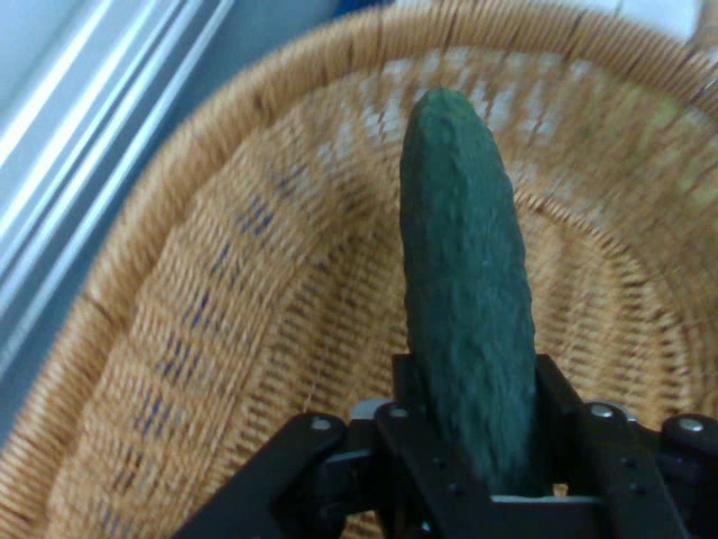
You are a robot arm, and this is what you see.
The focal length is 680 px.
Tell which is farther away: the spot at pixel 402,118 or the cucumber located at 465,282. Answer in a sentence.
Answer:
Depth comparison of the spot at pixel 402,118 and the cucumber located at 465,282: the farther is the spot at pixel 402,118.
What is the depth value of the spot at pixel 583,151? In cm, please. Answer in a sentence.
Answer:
The depth of the spot at pixel 583,151 is 27.7 centimetres.
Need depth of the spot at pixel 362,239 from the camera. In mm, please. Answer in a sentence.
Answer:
The distance from the camera to the spot at pixel 362,239 is 267 millimetres.
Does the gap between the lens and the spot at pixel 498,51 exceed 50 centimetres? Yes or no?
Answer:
No.
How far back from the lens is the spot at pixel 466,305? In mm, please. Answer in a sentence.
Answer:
The estimated depth of the spot at pixel 466,305 from the camera is 155 millimetres.
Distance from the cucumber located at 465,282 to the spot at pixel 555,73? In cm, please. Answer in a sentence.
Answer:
The 3D distance between the spot at pixel 555,73 and the cucumber located at 465,282 comes to 14.5 centimetres.
